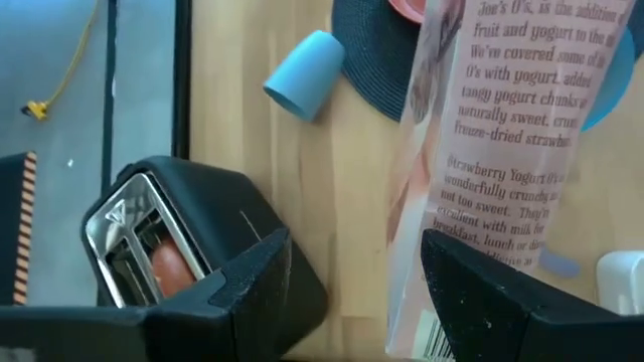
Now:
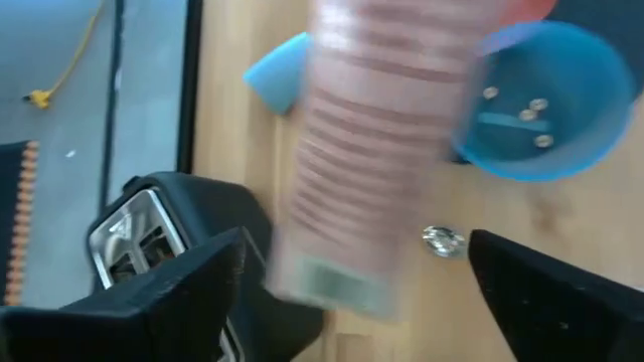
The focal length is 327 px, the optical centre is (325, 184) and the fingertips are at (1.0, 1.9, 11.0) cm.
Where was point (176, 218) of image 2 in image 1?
[173, 202]
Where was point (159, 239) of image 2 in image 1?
[156, 224]
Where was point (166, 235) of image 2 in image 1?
[164, 220]
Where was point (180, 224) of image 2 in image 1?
[177, 208]
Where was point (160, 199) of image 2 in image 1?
[155, 184]
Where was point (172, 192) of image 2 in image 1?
[167, 176]
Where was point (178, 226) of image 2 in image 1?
[175, 210]
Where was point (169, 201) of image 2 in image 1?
[164, 186]
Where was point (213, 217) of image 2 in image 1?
[211, 201]
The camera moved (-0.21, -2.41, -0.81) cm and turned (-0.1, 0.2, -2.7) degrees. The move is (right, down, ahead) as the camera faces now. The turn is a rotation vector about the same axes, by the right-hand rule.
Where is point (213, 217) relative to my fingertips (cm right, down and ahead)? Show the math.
Same point in image 1: (211, 201)
Lens distortion: small
Without the rotation = (211, 201) rotated by (0.1, -0.2, 2.7) degrees = (209, 195)
Parallax in y = 195 - 217 = -22 px
Pixels from centre = 195 - 184 = 11 px
Depth = (focal length * move down - pixels from centre * move ahead) / parallax = (327 * (-2.41) - 11 * (-0.81)) / (-22) = (-788.07 - (-8.91)) / (-22) = -779.16 / (-22) = 35.4 cm
Right of the camera = (x - centre x) * depth / focal length = (213 - 325) * 35.4 / 327 = -12.1 cm
Down from the camera = (y - centre y) * depth / focal length = (217 - 184) * 35.4 / 327 = 3.6 cm
From the fingertips = (right, down, depth) - fingertips = (-12.1, 3.6, 35.4) - (1.0, 1.9, 11.0) = (-13.1, 1.7, 24.4) cm
Between the fingers? no
